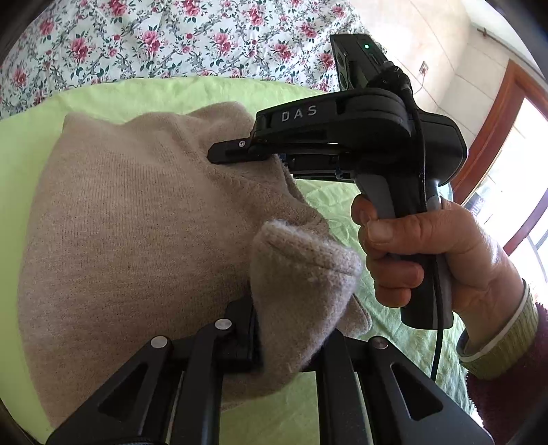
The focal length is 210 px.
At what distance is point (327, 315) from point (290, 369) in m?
0.024

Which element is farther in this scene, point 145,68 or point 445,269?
point 145,68

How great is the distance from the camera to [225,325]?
75 millimetres

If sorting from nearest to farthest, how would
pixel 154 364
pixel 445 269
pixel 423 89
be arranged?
1. pixel 154 364
2. pixel 445 269
3. pixel 423 89

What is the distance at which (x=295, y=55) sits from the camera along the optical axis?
388 mm

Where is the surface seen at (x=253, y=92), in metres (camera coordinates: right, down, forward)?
(-0.035, -0.263, 0.349)

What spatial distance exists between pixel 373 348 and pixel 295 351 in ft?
0.094

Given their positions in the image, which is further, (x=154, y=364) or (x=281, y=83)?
(x=281, y=83)

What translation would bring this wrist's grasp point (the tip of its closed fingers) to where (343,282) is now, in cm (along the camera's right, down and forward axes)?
(2.2, -1.8, -7.1)

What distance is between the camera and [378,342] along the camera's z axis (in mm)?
63

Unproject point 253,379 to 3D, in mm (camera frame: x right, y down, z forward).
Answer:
(-7, 60, 67)

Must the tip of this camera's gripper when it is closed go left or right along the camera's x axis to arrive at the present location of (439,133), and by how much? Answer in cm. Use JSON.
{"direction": "right", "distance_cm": 7.8}

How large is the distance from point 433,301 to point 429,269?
19 millimetres

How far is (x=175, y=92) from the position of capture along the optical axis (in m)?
0.257

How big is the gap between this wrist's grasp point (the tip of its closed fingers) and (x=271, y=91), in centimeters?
40.2

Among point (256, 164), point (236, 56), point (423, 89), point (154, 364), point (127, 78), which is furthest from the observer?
point (423, 89)

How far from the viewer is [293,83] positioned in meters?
0.436

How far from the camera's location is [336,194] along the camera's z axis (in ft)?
0.831

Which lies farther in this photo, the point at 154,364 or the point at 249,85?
the point at 249,85

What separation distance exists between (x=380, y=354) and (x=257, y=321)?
0.050 meters

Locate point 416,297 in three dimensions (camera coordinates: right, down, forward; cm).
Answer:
(8.1, 4.0, 9.3)

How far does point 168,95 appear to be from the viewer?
0.827 feet

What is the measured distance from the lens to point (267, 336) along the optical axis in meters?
0.070

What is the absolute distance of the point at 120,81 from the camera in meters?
0.230

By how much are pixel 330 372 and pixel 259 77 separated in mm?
510

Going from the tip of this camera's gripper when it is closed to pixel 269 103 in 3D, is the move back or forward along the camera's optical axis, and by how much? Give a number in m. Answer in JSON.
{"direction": "forward", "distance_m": 0.221}

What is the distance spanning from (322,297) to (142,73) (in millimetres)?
427
